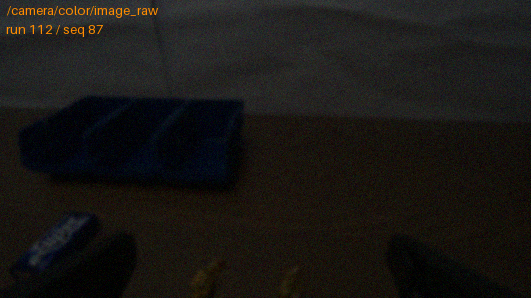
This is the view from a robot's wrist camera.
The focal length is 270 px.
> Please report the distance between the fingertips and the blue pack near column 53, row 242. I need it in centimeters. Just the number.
28.0
